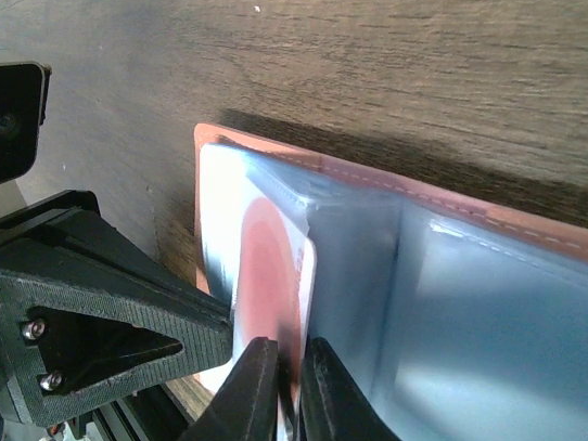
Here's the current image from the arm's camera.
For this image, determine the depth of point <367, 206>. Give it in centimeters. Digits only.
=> 9.2
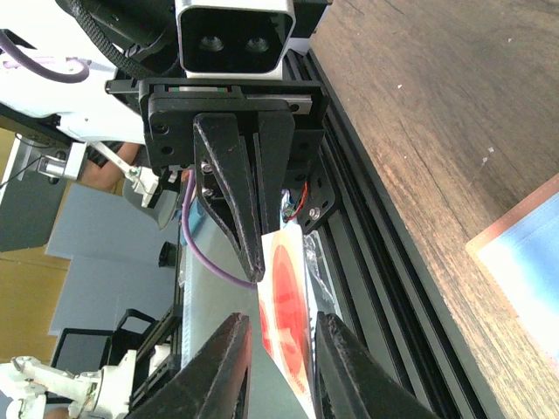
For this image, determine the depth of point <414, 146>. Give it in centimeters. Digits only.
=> 32.1
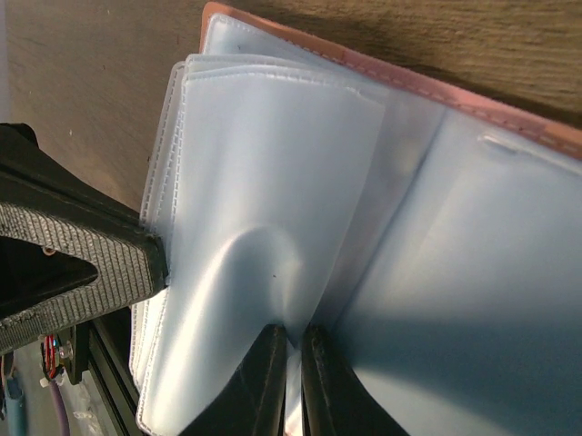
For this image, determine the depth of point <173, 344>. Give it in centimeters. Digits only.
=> 11.3
